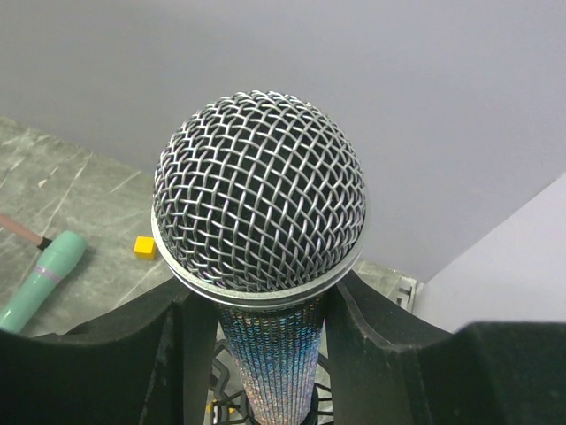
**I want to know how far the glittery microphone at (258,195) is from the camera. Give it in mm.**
Approximately 73 millimetres.

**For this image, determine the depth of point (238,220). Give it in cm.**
Approximately 7.4 centimetres.

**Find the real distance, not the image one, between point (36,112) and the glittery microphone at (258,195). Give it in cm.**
Approximately 72.6 centimetres.

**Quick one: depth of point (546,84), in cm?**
Approximately 32.6 centimetres.

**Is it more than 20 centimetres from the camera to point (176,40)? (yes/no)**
Yes.

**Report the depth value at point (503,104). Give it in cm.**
Approximately 35.4 centimetres.

